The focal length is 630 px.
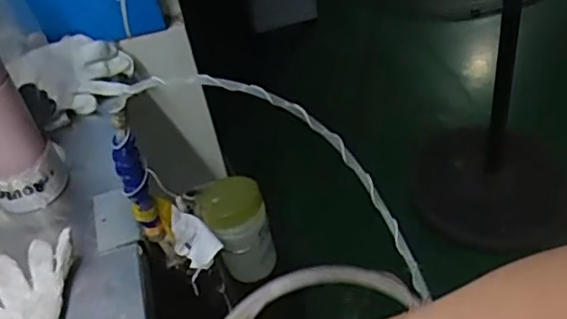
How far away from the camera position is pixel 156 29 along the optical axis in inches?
38.02

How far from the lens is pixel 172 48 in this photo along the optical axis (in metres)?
0.990

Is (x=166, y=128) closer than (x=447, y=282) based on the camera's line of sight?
Yes

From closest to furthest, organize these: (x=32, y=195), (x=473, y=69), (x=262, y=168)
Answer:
(x=32, y=195) < (x=262, y=168) < (x=473, y=69)

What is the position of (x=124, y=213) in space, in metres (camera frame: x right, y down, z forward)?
(-0.177, 0.060, 0.726)

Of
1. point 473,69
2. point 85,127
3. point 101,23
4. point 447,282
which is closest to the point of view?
point 85,127

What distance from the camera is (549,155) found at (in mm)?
1646

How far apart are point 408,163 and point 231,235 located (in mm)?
940

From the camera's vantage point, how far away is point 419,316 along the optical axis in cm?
33.4

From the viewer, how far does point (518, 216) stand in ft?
5.499

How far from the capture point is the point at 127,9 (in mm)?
936

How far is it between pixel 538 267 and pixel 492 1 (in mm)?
1191

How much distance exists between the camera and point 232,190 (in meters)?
0.777

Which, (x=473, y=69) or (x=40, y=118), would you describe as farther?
(x=473, y=69)

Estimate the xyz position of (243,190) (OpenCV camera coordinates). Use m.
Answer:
(-0.047, 0.037, 0.777)

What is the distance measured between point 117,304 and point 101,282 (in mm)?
37

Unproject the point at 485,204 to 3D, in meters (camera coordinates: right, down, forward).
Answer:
(0.546, 0.122, 1.666)

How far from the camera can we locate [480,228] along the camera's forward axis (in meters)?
1.643

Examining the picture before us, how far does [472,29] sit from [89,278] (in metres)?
1.915

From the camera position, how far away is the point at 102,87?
0.908 m

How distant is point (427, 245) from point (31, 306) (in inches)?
44.25

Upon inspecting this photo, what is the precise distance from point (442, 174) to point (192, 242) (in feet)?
3.336

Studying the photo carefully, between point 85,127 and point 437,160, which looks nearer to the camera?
point 85,127
